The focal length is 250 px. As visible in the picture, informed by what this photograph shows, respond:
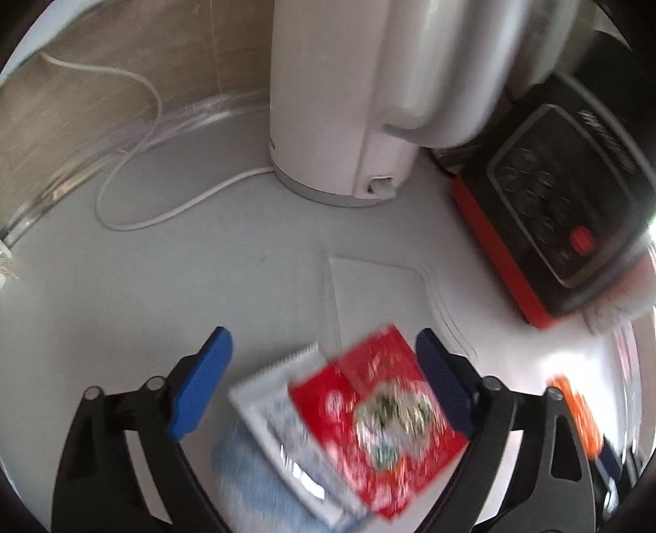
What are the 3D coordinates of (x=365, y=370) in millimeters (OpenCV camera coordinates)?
(26, 66, 151)

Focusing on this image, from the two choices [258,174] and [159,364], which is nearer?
[159,364]

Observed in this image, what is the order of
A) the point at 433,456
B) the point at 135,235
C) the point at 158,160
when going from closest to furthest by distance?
the point at 433,456, the point at 135,235, the point at 158,160

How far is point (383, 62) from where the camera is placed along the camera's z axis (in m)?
0.101

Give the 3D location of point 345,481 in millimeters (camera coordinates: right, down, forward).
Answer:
(13, 128, 110)

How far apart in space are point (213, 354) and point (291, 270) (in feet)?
0.353

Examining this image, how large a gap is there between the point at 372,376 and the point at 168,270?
0.176 metres

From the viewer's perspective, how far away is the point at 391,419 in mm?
137

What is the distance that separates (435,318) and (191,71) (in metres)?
0.374

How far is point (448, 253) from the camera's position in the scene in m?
0.216

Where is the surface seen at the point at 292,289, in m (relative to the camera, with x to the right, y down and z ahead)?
(-0.023, 0.017, 0.185)

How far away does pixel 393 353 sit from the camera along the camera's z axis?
16.2 centimetres

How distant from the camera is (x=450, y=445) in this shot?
0.134 metres

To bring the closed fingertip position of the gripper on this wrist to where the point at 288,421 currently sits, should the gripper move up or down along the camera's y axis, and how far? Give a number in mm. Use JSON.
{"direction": "down", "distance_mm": 52}

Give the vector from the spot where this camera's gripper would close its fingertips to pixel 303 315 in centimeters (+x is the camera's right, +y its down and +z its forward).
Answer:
(-1.4, 0.0, 4.7)

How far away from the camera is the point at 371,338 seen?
0.560 ft

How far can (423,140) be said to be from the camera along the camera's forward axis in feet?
0.377

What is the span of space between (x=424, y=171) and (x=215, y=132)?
10.28 inches

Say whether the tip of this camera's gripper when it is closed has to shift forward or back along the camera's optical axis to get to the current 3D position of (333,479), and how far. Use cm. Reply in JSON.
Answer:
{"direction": "back", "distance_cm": 2.1}

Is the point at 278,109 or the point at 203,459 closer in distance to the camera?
the point at 203,459

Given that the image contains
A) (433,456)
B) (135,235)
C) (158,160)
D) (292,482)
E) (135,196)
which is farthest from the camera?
(158,160)

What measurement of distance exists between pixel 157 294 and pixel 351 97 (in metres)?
0.200

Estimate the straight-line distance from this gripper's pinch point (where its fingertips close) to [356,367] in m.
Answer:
0.041

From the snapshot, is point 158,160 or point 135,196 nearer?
point 135,196

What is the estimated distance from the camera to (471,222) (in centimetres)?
20.6

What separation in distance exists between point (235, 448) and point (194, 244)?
160mm

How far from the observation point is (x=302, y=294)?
0.606 feet
